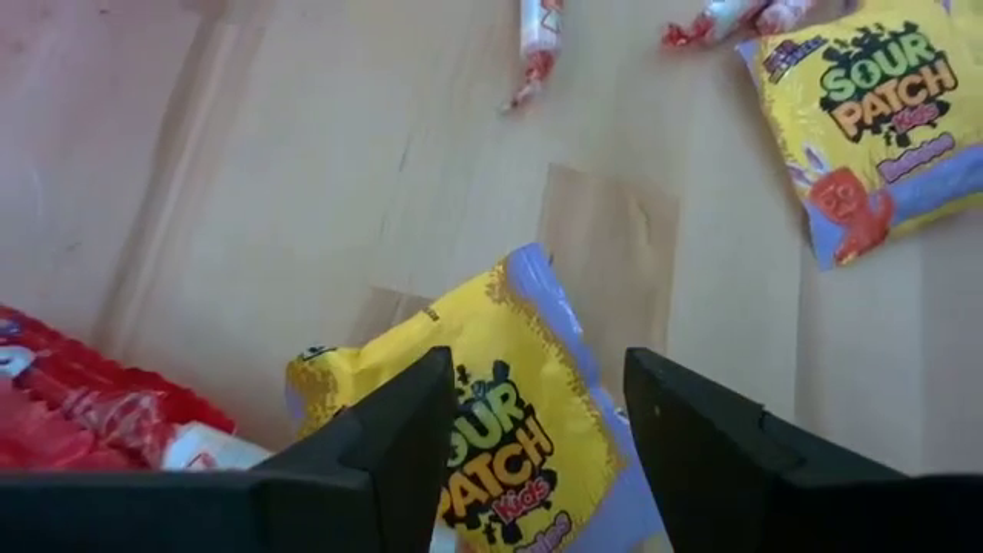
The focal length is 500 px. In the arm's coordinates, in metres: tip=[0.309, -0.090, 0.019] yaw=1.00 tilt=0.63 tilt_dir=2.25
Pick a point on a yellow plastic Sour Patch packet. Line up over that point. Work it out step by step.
Yellow plastic Sour Patch packet: at (507, 423)
Going straight down, the gripper lands at: (528, 371)
Gap right in the image ≈ -0.005 m
Gap up in the image ≈ -0.012 m
Image right, in the arm's axes = (cos(yaw), sin(yaw)) = (cos(1.00), sin(1.00)) = (0.540, 0.841)
Image up, in the arm's axes = (-sin(yaw), cos(yaw)) = (-0.841, 0.540)
Move = gap right × image right + gap up × image up = -0.005 × (0.540, 0.841) + (-0.012) × (-0.841, 0.540) = (0.007, -0.011) m
Target = tip + move = (0.309, -0.090) + (0.007, -0.011) = (0.316, -0.101) m
Distance to move = √(0.007² + (-0.011)²) = 0.013 m
Lined up already (within 0.02 m)? 0.013 < 0.02, so yes
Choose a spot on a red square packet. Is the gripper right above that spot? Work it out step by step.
Red square packet: at (77, 415)
Going straight down, the gripper lands at: (528, 371)
Gap right in the image ≈ -0.093 m
Gap up in the image ≈ -0.010 m
Image right, in the arm's axes = (cos(yaw), sin(yaw)) = (cos(1.00), sin(1.00)) = (0.540, 0.841)
Image up, in the arm's axes = (-sin(yaw), cos(yaw)) = (-0.841, 0.540)
Move = gap right × image right + gap up × image up = -0.093 × (0.540, 0.841) + (-0.010) × (-0.841, 0.540) = (-0.042, -0.084) m
Target = tip + move = (0.309, -0.090) + (-0.042, -0.084) = (0.267, -0.174) m
Distance to move = √((-0.042)² + (-0.084)²) = 0.094 m
Lined up (within 0.02 m)? 0.094 ≥ 0.02, so no
